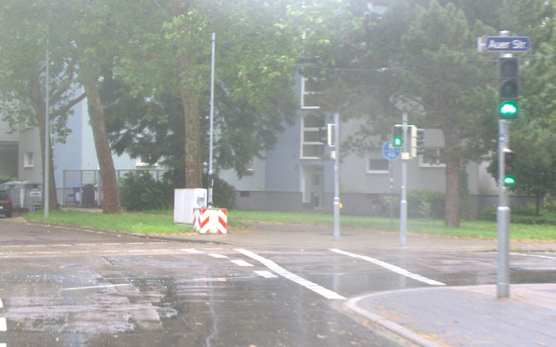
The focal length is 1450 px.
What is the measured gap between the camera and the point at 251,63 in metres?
45.9

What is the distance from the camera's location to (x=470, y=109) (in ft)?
167

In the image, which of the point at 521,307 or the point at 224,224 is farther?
the point at 224,224

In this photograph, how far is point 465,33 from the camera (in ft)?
141

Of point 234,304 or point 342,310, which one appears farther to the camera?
point 234,304

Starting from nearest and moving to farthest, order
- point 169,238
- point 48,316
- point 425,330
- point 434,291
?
point 425,330 < point 48,316 < point 434,291 < point 169,238

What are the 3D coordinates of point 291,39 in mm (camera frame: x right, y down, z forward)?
(446, -4298, 46627)

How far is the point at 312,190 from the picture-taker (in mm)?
80027

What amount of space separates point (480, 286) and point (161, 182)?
51178 mm

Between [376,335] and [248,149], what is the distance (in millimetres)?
56664

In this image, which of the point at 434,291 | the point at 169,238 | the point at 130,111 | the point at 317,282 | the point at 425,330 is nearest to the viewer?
the point at 425,330

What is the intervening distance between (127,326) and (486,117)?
2948 cm

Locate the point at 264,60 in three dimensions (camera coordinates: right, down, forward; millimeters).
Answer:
(-428, -3414, 44319)

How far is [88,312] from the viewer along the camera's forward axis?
1664 centimetres

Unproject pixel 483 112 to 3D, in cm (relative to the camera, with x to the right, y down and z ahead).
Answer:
(618, -180, 4359)

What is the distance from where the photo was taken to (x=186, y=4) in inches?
1951

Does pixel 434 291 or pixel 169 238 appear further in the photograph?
pixel 169 238

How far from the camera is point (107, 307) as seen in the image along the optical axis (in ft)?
58.0

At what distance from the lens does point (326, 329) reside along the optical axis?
1501 cm

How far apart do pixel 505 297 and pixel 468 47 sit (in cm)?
2591

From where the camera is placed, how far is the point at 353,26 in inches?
1835

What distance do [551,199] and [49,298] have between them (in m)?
59.0

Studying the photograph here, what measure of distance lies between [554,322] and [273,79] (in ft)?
95.5
